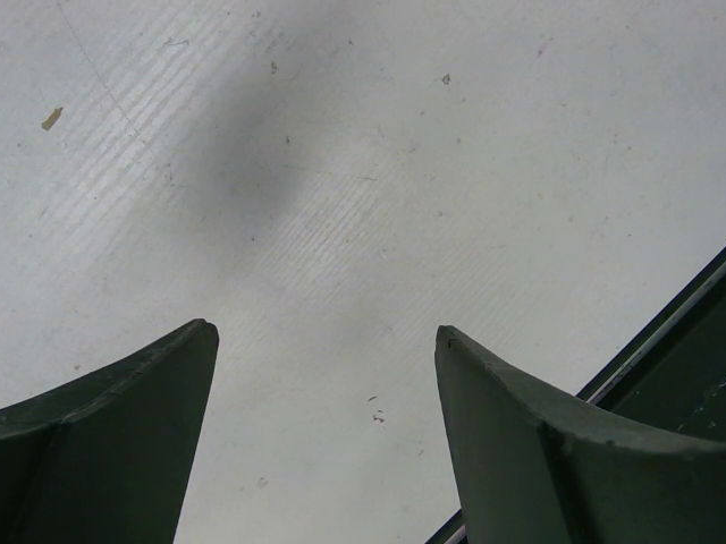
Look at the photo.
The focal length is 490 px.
Estimate the distance between the camera and the point at (372, 244). Give it in centimetres. Roughly is fine. Don't use digits. -> twenty-seven centimetres
Which object lies further away from the lens, the point at (335, 130) or the point at (714, 319)? -> the point at (714, 319)
Report the point-to-point distance between the point at (372, 244) and the point at (56, 432). Give it in centimetres. Roughly is fine. Don't use digits. -> twenty-one centimetres
Depth check: is the point at (303, 340) in front of the point at (674, 461) from the camera's point of view? True or false? -> false
